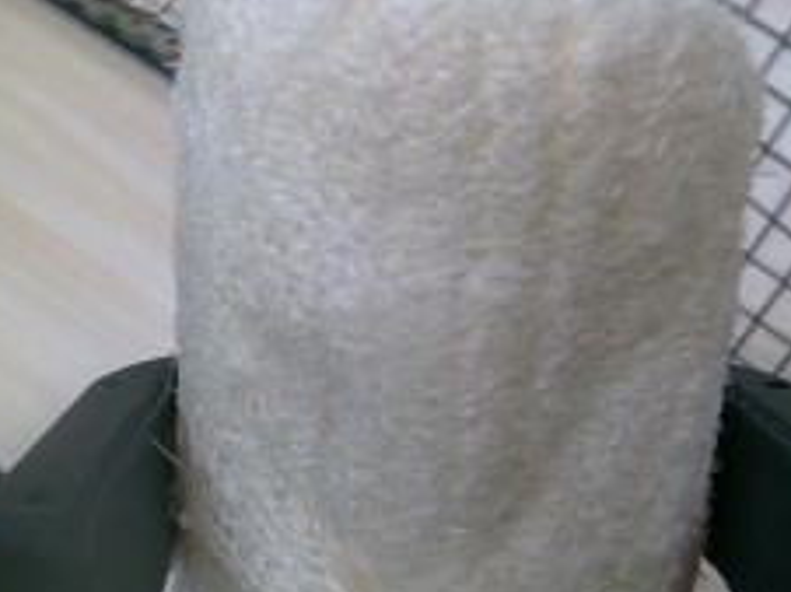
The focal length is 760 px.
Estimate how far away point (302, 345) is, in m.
0.07
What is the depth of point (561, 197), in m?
0.06
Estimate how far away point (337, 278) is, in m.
0.07
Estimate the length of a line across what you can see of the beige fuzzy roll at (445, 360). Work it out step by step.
True size ≈ 5.4 cm
Opposite edges: (180, 360), (722, 360)
Size in the image = 722 - 180 = 542 px
